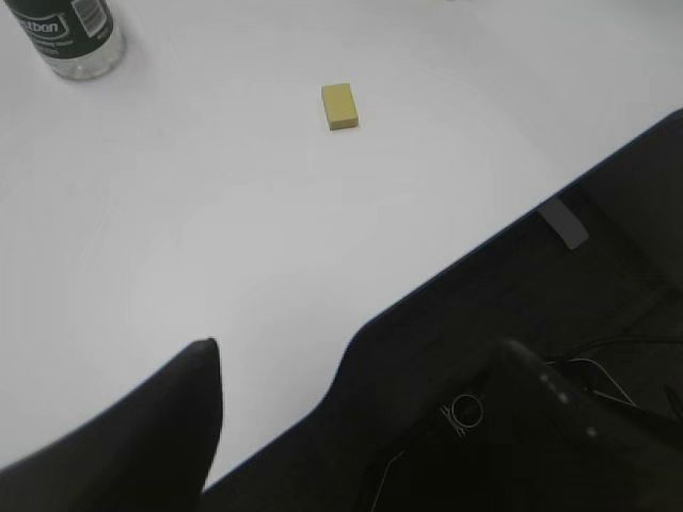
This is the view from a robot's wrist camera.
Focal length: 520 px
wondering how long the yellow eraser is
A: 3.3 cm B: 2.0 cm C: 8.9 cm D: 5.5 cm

A: 3.3 cm

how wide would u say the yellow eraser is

2.0 cm

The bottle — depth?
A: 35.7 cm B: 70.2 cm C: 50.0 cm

A: 35.7 cm

